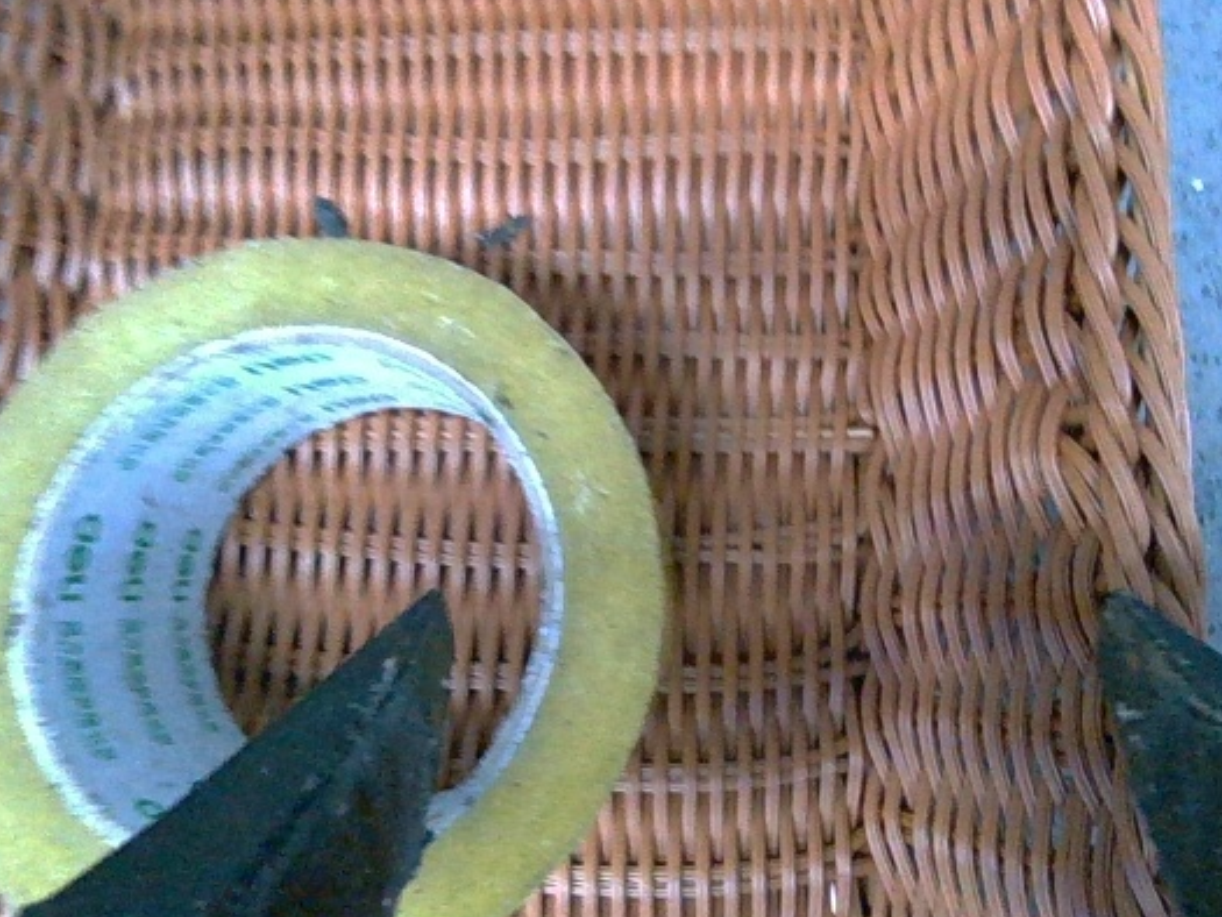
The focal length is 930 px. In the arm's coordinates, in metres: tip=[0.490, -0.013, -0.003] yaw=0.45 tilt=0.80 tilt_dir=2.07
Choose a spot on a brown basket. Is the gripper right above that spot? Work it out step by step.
Brown basket: pixel (806, 105)
Where the gripper would land: (740, 636)
Error right in the image ≈ 0.015 m
Error up in the image ≈ 0.111 m
Image right, in the arm's axes = (cos(yaw), sin(yaw)) = (cos(0.45), sin(0.45)) = (0.900, 0.435)
Image up, in the arm's axes = (-sin(yaw), cos(yaw)) = (-0.435, 0.900)
Move = error right * image right + error up * image up = 0.015 * (0.900, 0.435) + 0.111 * (-0.435, 0.900) = (-0.035, 0.106) m
Goal = tip + move = (0.490, -0.013) + (-0.035, 0.106) = (0.455, 0.093) m
Distance to move = sqrt((-0.035)^2 + 0.106^2) = 0.112 m
Lined up (within 0.02 m)? 0.112 >= 0.02, so no
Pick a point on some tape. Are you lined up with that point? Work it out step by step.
Tape: pixel (82, 715)
Where the gripper would land: (740, 636)
Error right in the image ≈ -0.100 m
Error up in the image ≈ -0.015 m
Image right, in the arm's axes = (cos(yaw), sin(yaw)) = (cos(0.45), sin(0.45)) = (0.900, 0.435)
Image up, in the arm's axes = (-sin(yaw), cos(yaw)) = (-0.435, 0.900)
Move = error right * image right + error up * image up = -0.100 * (0.900, 0.435) + (-0.015) * (-0.435, 0.900) = (-0.083, -0.057) m
Goal = tip + move = (0.490, -0.013) + (-0.083, -0.057) = (0.407, -0.070) m
Distance to move = sqrt((-0.083)^2 + (-0.057)^2) = 0.101 m
Lined up (within 0.02 m)? 0.101 >= 0.02, so no
